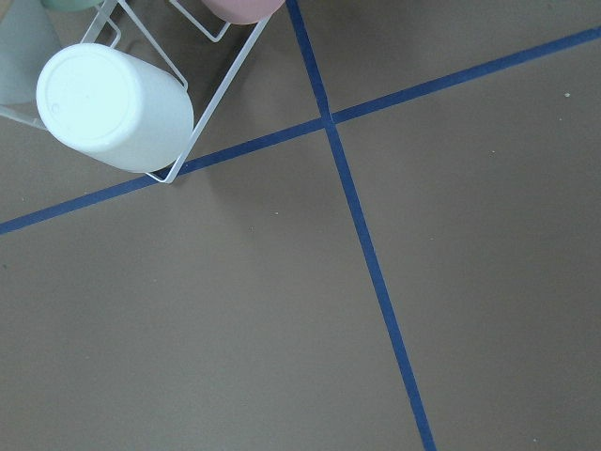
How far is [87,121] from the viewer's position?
0.759 ft

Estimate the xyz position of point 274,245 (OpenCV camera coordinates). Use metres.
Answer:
(-0.023, 0.016, 0.390)

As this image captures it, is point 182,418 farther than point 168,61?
Yes

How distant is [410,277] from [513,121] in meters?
0.158

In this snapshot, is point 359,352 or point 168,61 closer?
point 168,61

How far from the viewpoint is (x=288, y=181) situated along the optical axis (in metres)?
0.387

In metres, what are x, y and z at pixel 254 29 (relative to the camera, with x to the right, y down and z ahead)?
(-0.040, -0.172, 0.378)

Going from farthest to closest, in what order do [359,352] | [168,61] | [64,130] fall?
1. [359,352]
2. [168,61]
3. [64,130]

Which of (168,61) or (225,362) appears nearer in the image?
(168,61)

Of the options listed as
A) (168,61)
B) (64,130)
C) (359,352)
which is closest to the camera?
(64,130)

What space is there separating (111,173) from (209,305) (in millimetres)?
151

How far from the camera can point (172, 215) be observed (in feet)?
1.299

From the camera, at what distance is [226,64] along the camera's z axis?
1.268 ft

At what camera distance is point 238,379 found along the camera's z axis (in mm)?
396

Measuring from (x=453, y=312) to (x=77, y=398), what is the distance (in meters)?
0.354

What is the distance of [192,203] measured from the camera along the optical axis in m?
0.394

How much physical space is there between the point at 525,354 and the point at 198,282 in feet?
0.961

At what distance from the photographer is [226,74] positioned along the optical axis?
1.252ft

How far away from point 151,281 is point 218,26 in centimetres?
23.5

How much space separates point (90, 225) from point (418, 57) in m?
0.329

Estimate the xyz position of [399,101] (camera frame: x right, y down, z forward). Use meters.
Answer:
(0.085, -0.110, 0.377)

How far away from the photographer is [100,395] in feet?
1.333

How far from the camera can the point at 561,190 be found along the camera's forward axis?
36.9cm
